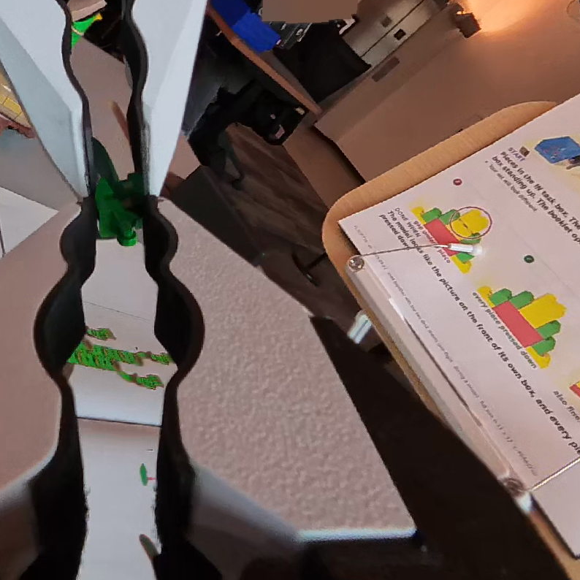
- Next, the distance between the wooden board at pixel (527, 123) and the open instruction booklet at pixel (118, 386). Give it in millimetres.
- 409 millimeters.
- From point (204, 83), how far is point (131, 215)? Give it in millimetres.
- 2732 millimeters.
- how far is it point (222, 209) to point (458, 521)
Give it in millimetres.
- 585 millimeters.
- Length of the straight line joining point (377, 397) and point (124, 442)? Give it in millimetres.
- 301 millimeters.
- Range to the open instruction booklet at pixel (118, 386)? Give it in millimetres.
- 379 millimeters.
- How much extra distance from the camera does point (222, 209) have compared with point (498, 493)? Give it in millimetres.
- 561 millimeters.
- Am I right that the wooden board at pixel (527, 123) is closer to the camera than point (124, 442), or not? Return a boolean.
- False
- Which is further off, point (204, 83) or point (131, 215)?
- Point (204, 83).
